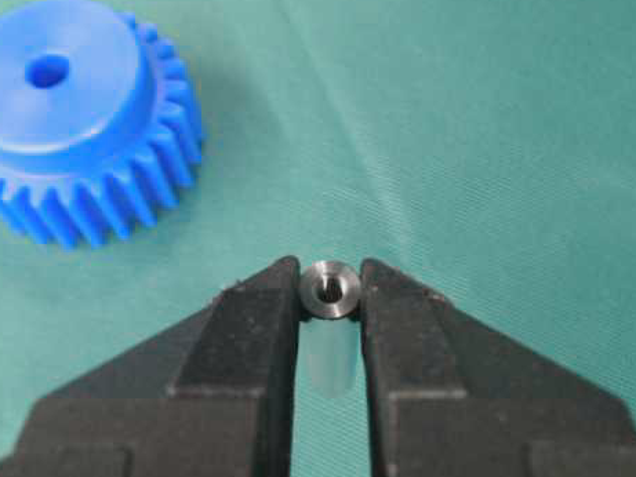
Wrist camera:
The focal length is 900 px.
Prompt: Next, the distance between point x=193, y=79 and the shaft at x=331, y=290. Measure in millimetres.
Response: About 199 millimetres.

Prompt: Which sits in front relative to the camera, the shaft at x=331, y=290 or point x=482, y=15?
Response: That would be the shaft at x=331, y=290.

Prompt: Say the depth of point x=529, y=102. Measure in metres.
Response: I'd estimate 0.310 metres.

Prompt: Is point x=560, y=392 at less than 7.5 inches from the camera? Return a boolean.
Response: True

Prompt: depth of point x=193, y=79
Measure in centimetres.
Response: About 32.8 centimetres from the camera.

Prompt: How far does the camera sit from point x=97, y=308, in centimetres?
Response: 28.8 centimetres, roughly.

